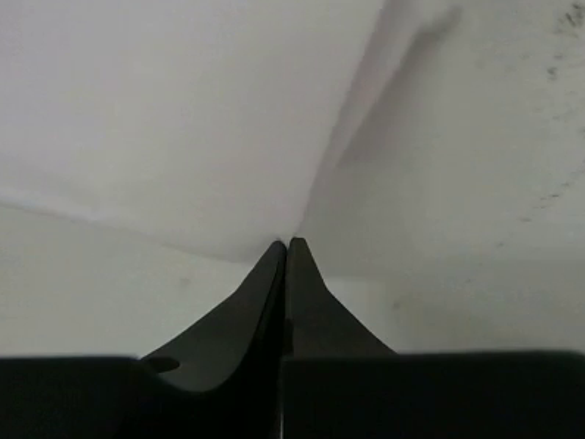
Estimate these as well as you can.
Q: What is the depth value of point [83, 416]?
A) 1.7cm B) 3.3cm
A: B)
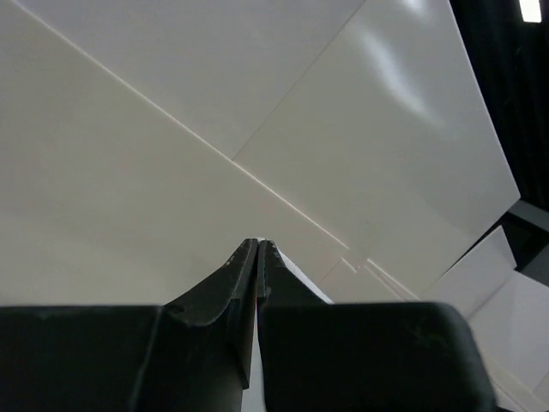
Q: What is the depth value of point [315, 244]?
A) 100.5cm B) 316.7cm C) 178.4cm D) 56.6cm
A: A)
